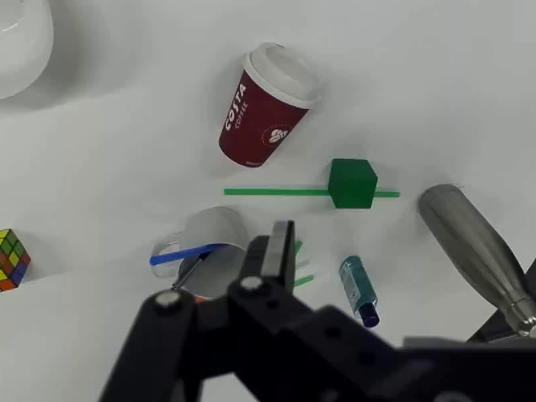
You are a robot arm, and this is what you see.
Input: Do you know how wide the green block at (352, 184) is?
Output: About 6.3 centimeters
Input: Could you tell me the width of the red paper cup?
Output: About 7.3 centimeters
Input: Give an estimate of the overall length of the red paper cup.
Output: About 13.4 centimeters
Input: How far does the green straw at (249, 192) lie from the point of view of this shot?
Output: About 60.8 centimeters
